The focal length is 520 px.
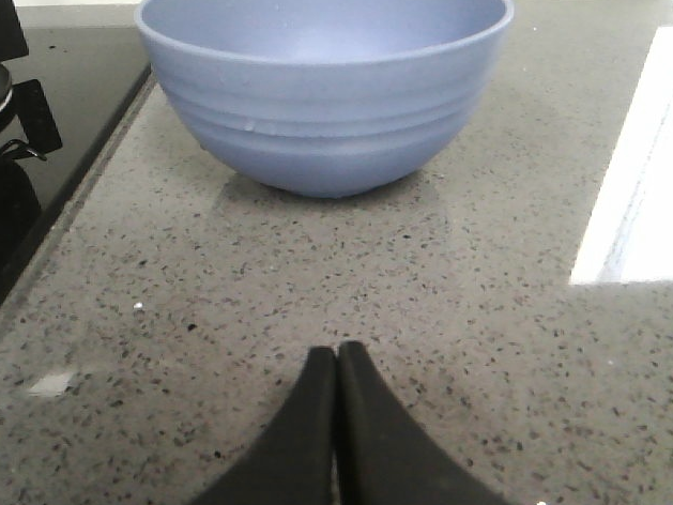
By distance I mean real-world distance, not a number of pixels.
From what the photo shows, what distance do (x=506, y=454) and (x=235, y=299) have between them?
98 millimetres

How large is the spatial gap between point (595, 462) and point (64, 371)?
0.493 feet

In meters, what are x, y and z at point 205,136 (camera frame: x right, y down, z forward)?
(-0.047, -0.042, 0.190)

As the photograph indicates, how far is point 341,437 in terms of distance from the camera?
3.70 inches

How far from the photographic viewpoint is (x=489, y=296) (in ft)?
0.600

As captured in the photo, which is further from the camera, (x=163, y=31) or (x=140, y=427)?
(x=163, y=31)

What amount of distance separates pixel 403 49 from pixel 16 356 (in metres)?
0.217

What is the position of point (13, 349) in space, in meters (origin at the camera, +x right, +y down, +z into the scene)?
(-0.100, 0.030, 0.166)

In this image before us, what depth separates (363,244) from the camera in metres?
0.207

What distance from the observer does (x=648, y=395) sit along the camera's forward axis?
0.152 metres

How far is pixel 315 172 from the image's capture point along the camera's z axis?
0.196m

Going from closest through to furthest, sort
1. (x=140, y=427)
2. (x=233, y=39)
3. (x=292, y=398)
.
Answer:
(x=292, y=398) < (x=140, y=427) < (x=233, y=39)

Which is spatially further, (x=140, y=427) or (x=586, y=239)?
(x=586, y=239)

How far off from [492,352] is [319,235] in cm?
8.2

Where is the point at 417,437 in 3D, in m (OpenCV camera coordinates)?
(0.012, 0.027, 0.078)

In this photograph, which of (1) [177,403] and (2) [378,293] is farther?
(2) [378,293]

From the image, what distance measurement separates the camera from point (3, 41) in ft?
1.054

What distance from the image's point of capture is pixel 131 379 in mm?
157

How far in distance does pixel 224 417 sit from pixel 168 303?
52 millimetres

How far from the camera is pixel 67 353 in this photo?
165 mm

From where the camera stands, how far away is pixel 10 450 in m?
0.139

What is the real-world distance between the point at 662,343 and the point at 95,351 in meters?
0.178

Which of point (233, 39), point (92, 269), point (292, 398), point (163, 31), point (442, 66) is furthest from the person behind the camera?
point (233, 39)
